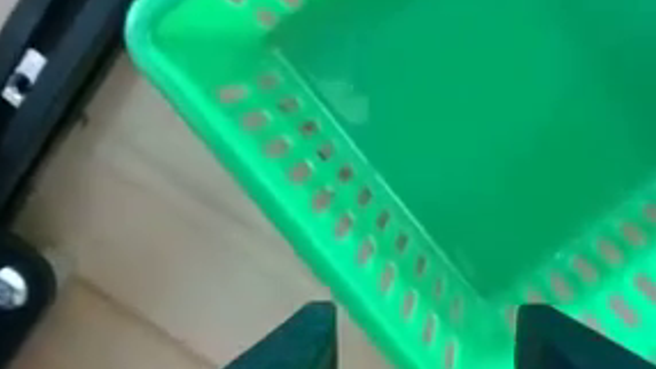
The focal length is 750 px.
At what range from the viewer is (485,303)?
19.4 cm

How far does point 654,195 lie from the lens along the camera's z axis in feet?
0.60

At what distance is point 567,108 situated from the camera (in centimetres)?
18.6

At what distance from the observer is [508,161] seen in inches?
7.44

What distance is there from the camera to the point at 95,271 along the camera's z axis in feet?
0.67

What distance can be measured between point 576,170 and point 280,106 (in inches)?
3.04

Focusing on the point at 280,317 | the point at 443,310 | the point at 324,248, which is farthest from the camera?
the point at 280,317

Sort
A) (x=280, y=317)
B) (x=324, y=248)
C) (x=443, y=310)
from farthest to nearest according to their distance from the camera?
(x=280, y=317) → (x=443, y=310) → (x=324, y=248)

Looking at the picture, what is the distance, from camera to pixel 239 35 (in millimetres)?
179

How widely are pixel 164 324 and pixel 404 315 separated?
8.2 cm

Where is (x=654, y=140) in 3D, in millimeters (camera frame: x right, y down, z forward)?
(83, -11, 184)

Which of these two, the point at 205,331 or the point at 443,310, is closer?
the point at 443,310

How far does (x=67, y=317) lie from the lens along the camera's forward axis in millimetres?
208

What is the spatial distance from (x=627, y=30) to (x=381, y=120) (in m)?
0.07

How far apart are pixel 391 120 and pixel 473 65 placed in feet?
0.08

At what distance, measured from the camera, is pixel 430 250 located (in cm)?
19.2

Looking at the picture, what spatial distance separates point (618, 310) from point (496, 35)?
74 mm

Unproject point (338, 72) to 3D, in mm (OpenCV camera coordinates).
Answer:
(3, -28, 190)

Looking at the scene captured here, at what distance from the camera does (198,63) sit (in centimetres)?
14.9

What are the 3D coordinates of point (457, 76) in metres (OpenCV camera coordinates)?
(0.033, -0.027, 0.187)

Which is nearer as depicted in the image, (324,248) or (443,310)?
(324,248)

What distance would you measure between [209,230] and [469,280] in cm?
7.0

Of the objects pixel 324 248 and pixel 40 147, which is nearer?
pixel 324 248
